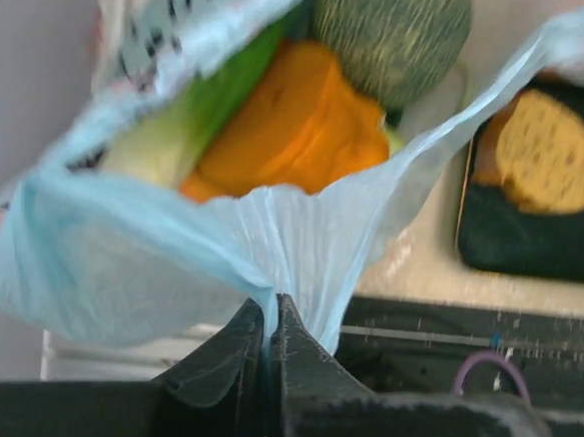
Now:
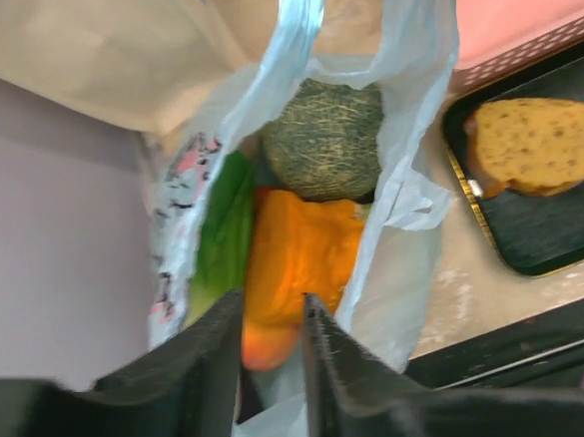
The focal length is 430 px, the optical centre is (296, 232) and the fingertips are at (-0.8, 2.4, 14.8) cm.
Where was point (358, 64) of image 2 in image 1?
out of view
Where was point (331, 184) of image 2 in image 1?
[375, 75]
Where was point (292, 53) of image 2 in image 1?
out of view
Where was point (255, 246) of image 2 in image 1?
[254, 96]
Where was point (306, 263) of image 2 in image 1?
[318, 145]
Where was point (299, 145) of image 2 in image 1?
[377, 4]
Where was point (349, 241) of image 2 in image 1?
[364, 150]
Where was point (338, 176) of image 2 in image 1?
[388, 71]
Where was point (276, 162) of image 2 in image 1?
[333, 11]
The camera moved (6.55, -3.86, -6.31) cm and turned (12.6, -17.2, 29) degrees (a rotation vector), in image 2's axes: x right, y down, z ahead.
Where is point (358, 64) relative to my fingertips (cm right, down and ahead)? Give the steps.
Match in image 1: out of view, so can't triangulate
Depth: about 24.9 cm
Right of the camera = (x - centre x) * depth / focal length = (358 - 296) * 24.9 / 430 = 3.6 cm
Down from the camera = (y - centre y) * depth / focal length = (64 - 232) * 24.9 / 430 = -9.7 cm
From the fingertips = (right, down, depth) - fingertips = (3.6, -9.7, 24.9) - (-0.8, 2.4, 14.8) = (4.4, -12.1, 10.1) cm
Between the fingers? no
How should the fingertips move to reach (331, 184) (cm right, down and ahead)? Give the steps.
Match in image 1: (375, 75)
Lens distortion: small
Corrected for the turn = (375, 75) rotated by (-12.6, 17.2, -29) degrees = (437, 114)
Parallax in x = 437 - 331 = 106 px
Pixels from centre = 437 - 296 = 141 px
Depth = (focal length * move right - pixels from centre * move ahead) / parallax = (430 * 6.55 - 141 * (-6.31)) / 106 = (2816.5 - (-889.71)) / 106 = 3706.21 / 106 = 35.0 cm
Right of the camera = (x - centre x) * depth / focal length = (331 - 296) * 35.0 / 430 = 2.8 cm
Down from the camera = (y - centre y) * depth / focal length = (184 - 232) * 35.0 / 430 = -3.9 cm
From the fingertips = (right, down, depth) - fingertips = (2.8, -3.9, 35.0) - (-0.8, 2.4, 14.8) = (3.6, -6.3, 20.2) cm
Between the fingers? no
